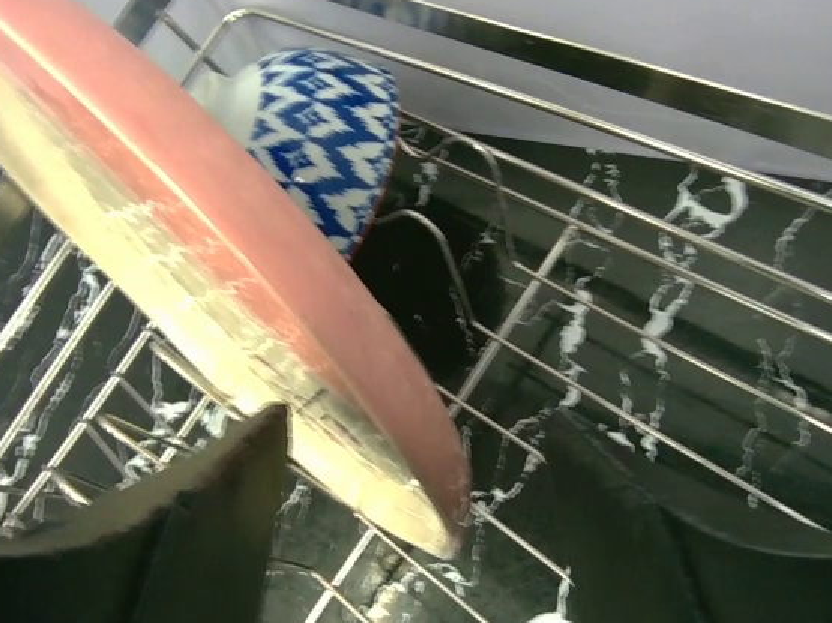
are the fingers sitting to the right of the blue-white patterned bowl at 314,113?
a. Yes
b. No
a
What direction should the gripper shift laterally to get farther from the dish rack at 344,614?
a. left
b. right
b
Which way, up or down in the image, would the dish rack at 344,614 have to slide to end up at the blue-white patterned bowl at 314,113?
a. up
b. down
a
